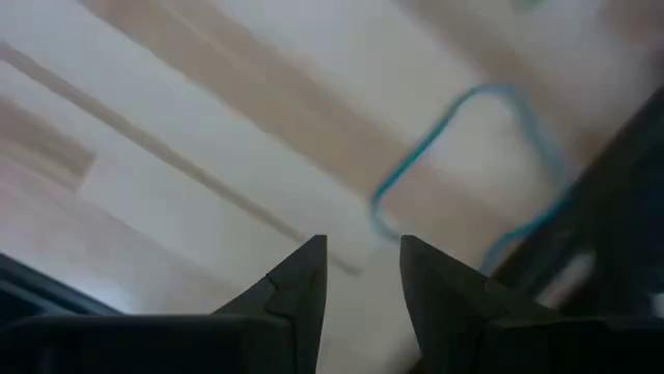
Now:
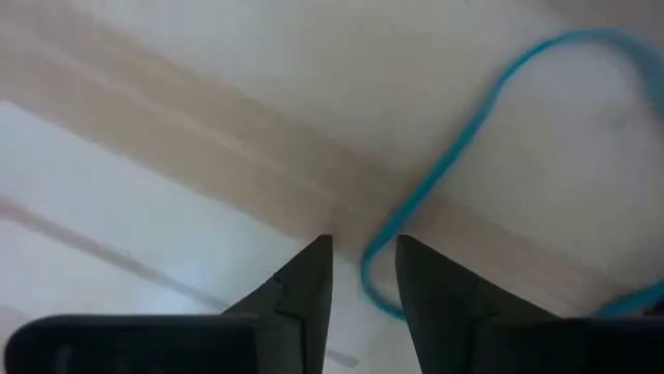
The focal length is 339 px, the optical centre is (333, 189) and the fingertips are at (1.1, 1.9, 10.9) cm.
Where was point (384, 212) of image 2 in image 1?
[389, 166]
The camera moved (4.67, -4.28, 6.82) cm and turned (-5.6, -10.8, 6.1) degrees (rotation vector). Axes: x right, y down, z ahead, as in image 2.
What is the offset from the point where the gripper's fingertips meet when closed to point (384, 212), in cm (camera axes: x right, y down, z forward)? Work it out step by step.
In image 1: (389, 166)
Lens distortion: small
Without the rotation = (389, 166) rotated by (5.6, 10.8, -6.1) degrees = (454, 121)
Shift in y = 121 - 212 = -91 px
Pixels from centre = 121 - 189 = -68 px
Depth = (focal length * move down - pixels from centre * move ahead) / shift = (339 * (-4.28) - (-68) * 6.82) / (-91) = (-1450.92 - (-463.76)) / (-91) = -987.16 / (-91) = 10.8 cm
Right of the camera = (x - centre x) * depth / focal length = (384 - 333) * 10.8 / 339 = 1.6 cm
Down from the camera = (y - centre y) * depth / focal length = (212 - 189) * 10.8 / 339 = 0.7 cm
Offset = (right, down, depth) - fingertips = (1.6, 0.7, 10.8) - (1.1, 1.9, 10.9) = (0.5, -1.2, -0.1) cm
If I closed now, would that point be between the fingertips? maybe
